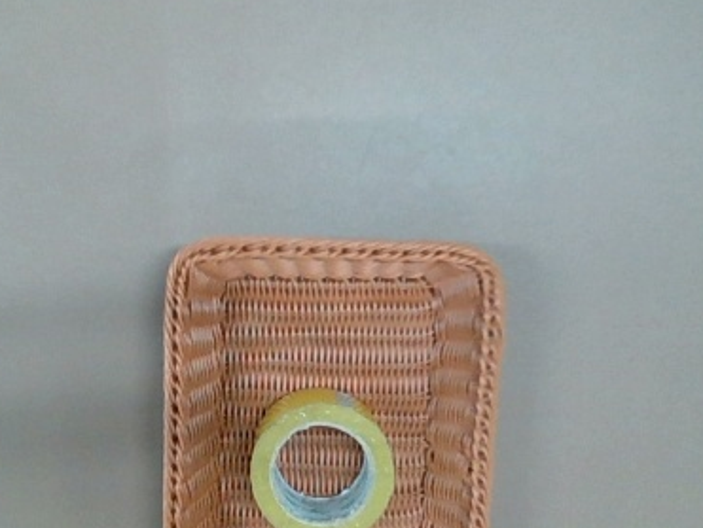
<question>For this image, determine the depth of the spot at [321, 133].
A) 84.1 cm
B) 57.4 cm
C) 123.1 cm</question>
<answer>B</answer>
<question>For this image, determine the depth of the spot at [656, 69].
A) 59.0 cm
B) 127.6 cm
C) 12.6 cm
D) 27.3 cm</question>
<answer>A</answer>
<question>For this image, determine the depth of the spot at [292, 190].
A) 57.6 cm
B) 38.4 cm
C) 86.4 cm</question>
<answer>A</answer>
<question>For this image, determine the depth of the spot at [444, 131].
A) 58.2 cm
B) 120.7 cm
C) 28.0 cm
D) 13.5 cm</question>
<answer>A</answer>
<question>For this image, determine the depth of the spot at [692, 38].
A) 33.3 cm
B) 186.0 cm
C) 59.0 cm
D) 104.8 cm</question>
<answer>C</answer>
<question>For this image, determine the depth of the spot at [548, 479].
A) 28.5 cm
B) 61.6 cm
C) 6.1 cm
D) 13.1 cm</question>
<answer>B</answer>
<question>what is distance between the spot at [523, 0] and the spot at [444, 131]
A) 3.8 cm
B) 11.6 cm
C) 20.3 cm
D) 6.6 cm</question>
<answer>B</answer>
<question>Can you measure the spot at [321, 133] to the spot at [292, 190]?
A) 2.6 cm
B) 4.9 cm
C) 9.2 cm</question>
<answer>B</answer>
